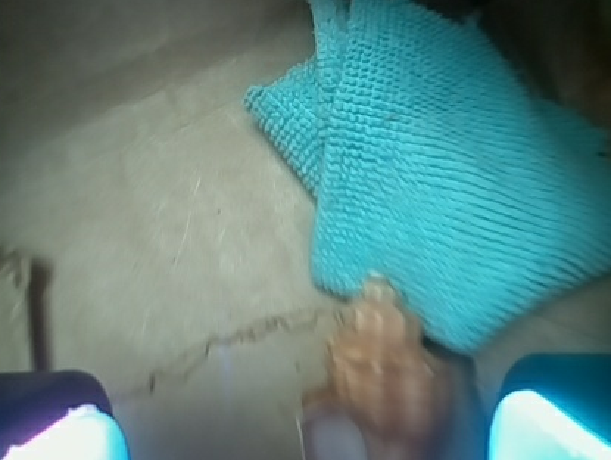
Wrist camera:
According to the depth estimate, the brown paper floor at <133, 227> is 12.7 cm from the camera.
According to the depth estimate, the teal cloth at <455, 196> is 10.5 cm from the camera.
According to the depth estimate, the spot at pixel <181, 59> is 13.2 cm from the camera.
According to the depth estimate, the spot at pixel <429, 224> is 10.6 cm from the camera.
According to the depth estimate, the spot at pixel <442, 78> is 11.1 cm from the camera.
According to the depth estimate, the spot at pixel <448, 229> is 10.5 cm from the camera.
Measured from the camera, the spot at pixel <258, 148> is 13.2 cm away.
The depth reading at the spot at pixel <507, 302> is 10.4 cm.
